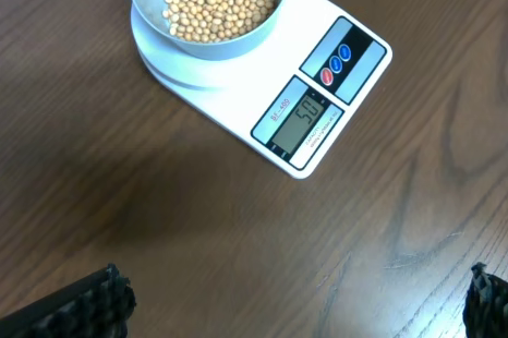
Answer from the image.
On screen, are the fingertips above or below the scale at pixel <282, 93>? below
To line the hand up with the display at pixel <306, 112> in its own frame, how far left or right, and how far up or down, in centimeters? right: 0.5 cm, then down: 2.0 cm
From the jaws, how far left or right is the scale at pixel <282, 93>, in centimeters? left: 1.6 cm
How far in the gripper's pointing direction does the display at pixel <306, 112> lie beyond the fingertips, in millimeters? about 227 mm
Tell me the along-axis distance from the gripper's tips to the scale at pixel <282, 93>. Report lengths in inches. about 9.2 in
